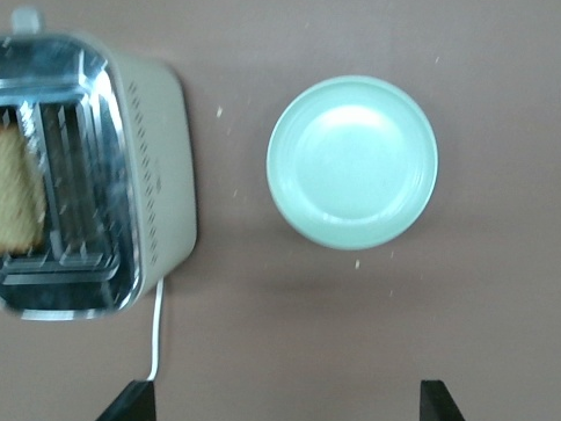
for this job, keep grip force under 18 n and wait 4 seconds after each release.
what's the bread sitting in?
a slot of the toaster
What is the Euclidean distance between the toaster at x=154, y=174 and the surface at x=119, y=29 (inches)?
8.6
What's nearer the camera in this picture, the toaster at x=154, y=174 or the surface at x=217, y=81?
toaster at x=154, y=174
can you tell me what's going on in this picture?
a top-down view of a pale toaster with bread in it and an empty light turquoise plate on a brownish surface, with two dark gripper tips at the bottom edge.
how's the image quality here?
it's a bit soft and grainy, but the main objects are easy to make out.
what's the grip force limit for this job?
grip force has to stay under 18 n.
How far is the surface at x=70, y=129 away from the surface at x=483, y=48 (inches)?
17.5
